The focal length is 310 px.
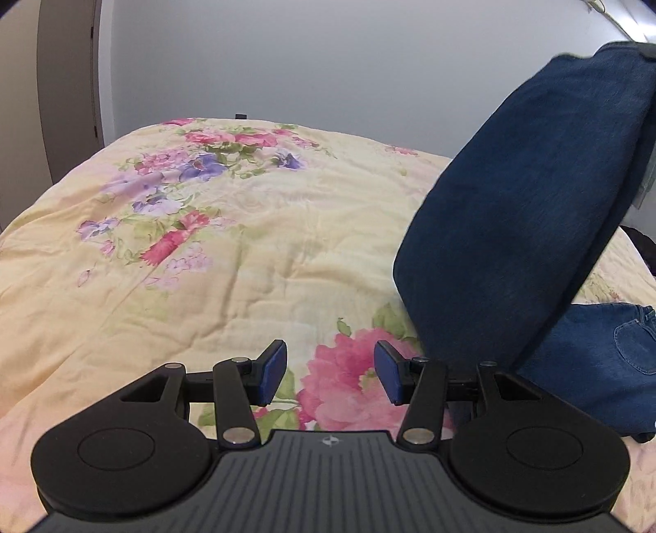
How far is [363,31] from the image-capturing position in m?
1.36

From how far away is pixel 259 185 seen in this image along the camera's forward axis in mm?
493

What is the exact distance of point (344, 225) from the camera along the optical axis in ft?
1.46

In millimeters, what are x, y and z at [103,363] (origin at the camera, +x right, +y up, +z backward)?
(-207, -83, -214)

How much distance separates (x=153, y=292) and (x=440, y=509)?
325 mm

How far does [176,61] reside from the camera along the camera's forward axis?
1604mm

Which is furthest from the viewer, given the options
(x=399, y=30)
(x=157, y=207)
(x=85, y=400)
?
(x=399, y=30)

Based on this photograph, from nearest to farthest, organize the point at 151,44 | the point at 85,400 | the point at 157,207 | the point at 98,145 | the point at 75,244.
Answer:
the point at 85,400
the point at 75,244
the point at 157,207
the point at 151,44
the point at 98,145

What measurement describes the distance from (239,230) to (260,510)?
0.37 metres

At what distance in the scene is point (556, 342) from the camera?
1.074 feet

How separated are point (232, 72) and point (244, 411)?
7.167 feet

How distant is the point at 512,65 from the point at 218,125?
5.671ft

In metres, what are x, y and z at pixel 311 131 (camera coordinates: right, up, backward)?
(-0.052, 0.407, -0.802)

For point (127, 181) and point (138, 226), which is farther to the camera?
point (127, 181)

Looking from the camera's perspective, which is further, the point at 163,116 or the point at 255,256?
the point at 163,116

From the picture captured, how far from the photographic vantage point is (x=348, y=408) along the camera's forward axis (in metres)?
0.24

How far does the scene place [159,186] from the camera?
457mm

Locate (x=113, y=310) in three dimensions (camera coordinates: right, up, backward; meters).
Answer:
(-0.227, -0.039, -0.259)

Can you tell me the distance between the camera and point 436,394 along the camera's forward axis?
77 mm

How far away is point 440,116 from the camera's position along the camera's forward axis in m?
1.60

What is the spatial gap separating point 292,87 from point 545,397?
2.02 m

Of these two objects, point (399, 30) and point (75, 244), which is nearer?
point (75, 244)

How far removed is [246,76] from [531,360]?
82.94 inches
